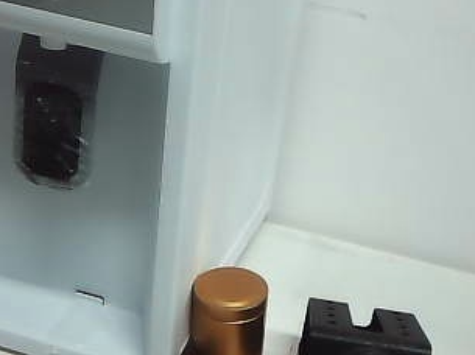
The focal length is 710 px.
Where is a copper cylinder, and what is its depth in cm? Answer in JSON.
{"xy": [228, 293], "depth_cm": 42.5}
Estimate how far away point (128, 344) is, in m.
0.437
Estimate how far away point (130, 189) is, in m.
0.412
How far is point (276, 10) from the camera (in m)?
0.469
